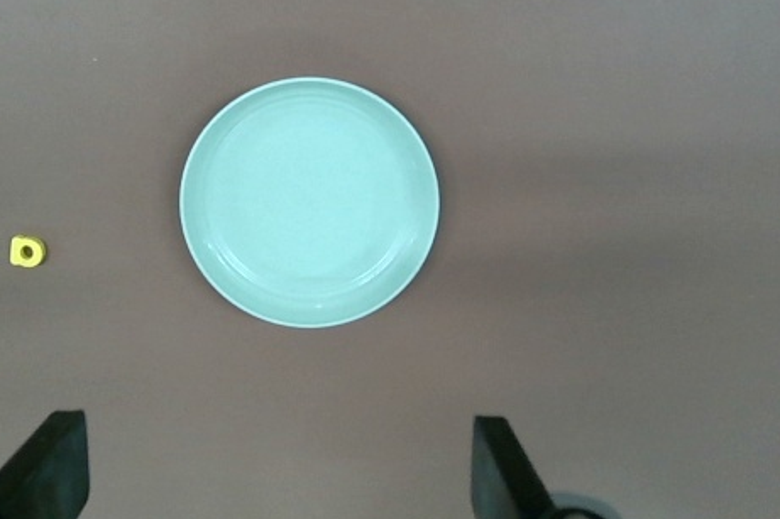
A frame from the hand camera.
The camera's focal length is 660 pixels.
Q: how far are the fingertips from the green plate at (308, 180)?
36.2 centimetres.

